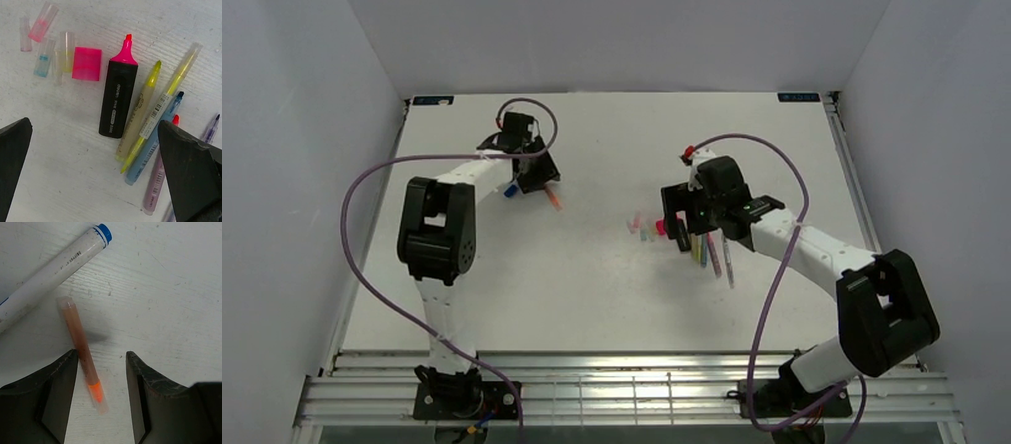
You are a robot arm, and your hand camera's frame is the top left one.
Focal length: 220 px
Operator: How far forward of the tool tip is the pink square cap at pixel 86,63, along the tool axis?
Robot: Approx. 3.1 in.
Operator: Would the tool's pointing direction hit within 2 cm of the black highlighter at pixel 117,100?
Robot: No.
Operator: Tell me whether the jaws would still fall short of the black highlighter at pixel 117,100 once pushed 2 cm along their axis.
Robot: Yes.
